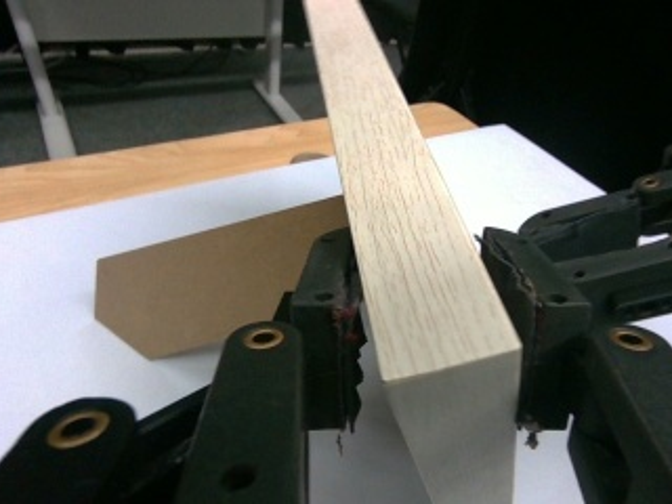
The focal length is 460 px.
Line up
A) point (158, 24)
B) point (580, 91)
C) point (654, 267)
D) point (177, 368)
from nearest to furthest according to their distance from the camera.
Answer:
point (654, 267) → point (177, 368) → point (580, 91) → point (158, 24)

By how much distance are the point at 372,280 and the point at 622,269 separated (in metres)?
0.084

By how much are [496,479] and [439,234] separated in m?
0.054

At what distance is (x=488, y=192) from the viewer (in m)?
0.432

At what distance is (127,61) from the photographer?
1.876 m

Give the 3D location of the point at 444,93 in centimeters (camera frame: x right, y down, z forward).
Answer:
(36.3, -52.9, 149.3)

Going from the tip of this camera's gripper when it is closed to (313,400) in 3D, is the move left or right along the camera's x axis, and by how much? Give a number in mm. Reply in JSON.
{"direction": "left", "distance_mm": 24}

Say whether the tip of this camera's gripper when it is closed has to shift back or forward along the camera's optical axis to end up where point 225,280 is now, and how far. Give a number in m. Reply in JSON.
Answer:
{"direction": "forward", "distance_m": 0.126}

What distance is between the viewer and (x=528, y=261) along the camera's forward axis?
8.8cm

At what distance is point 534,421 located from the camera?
0.260 feet

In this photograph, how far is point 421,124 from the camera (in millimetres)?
557

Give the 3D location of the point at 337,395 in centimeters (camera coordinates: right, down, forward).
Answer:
(0.0, 2.5, 8.1)

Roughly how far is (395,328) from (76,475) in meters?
0.045

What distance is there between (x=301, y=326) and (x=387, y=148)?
61 mm

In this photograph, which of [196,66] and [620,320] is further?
[196,66]

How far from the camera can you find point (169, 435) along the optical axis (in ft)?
0.219

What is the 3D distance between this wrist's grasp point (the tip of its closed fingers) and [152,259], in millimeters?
185

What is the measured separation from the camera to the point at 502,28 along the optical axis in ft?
4.302

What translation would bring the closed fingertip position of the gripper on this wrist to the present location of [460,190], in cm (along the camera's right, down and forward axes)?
(10.1, -6.7, 31.9)

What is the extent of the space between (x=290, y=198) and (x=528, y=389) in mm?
325

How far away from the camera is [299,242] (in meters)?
0.222

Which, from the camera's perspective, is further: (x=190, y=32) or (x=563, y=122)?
(x=190, y=32)

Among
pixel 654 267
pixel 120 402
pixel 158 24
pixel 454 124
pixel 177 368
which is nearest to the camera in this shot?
pixel 120 402

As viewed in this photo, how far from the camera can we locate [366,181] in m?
0.105

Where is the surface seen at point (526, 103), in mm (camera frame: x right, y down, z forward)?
(564, -439, 1301)

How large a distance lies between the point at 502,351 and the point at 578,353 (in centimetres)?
1.6

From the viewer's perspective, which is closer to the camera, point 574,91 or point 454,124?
point 454,124
